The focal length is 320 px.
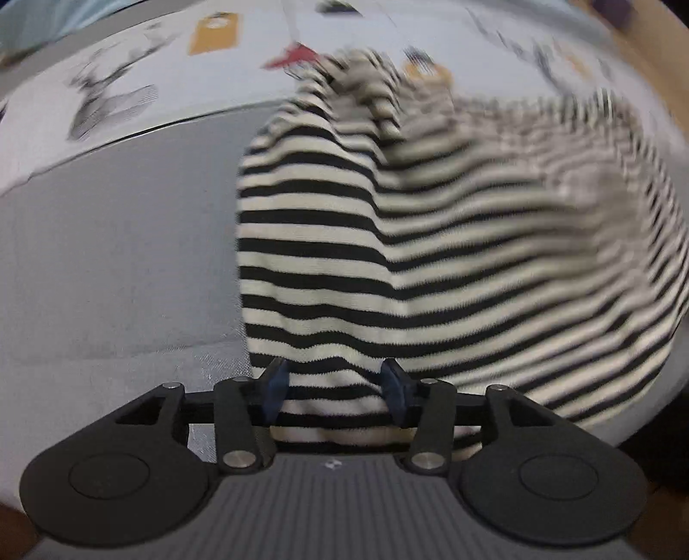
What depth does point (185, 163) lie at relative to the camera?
22.7 cm

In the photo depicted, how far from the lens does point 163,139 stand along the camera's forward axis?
234 mm

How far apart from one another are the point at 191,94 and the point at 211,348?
0.25 meters

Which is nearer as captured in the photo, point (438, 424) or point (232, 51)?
point (438, 424)

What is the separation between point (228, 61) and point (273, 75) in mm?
67

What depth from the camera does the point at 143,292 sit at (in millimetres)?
194

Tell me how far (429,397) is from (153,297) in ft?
0.62

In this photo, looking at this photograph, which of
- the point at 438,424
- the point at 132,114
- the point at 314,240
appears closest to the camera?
the point at 438,424

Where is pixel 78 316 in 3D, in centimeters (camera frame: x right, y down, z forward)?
(-19.9, 2.2, 18.4)

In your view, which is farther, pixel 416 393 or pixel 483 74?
pixel 483 74

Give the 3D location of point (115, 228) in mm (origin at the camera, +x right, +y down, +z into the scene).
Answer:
(-177, -48, 206)

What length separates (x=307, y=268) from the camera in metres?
0.17

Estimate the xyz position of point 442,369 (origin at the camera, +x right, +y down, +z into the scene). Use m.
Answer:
(0.058, 0.045, 0.168)

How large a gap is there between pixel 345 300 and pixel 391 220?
6.2 cm

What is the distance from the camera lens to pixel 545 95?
0.993 feet

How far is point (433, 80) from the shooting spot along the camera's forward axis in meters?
0.28

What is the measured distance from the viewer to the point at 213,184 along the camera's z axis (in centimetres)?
22.2

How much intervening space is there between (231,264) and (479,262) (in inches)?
6.26

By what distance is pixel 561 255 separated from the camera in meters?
0.17

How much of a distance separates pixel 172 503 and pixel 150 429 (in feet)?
0.08

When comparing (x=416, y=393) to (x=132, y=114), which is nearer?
(x=416, y=393)

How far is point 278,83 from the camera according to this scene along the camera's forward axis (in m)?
0.26

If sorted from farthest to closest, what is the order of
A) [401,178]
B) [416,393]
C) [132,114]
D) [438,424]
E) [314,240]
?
1. [132,114]
2. [401,178]
3. [314,240]
4. [416,393]
5. [438,424]
